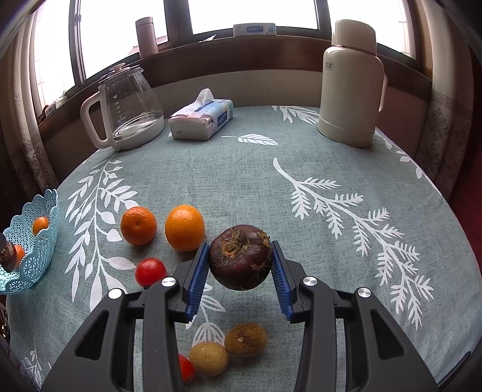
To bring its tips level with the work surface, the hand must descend 3 centimetres.
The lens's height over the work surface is 15 centimetres.
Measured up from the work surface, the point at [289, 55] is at 15 centimetres.
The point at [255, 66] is 11 centimetres above the work surface.
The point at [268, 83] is 5 centimetres above the work surface.
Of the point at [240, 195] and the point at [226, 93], the point at [240, 195] is lower.
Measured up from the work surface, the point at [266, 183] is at 0 centimetres.
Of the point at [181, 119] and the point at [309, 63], the point at [309, 63] is higher.
